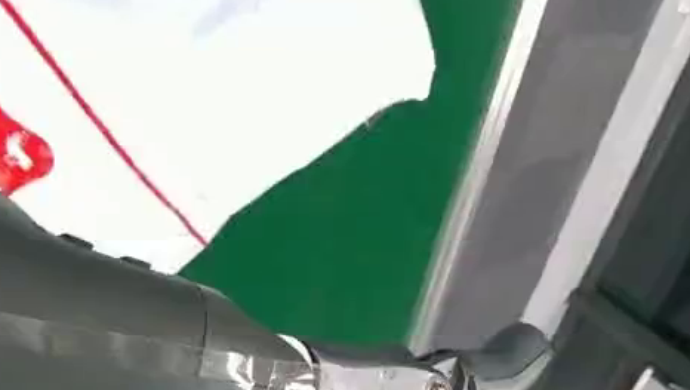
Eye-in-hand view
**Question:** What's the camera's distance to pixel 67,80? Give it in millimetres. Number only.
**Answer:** 328

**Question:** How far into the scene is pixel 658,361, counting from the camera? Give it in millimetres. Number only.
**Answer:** 2710

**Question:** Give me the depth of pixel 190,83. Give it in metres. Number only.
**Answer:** 0.372

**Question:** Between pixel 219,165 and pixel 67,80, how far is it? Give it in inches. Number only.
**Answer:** 4.6

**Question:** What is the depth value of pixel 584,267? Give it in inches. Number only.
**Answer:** 114.7

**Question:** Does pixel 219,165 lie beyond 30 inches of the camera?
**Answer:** no

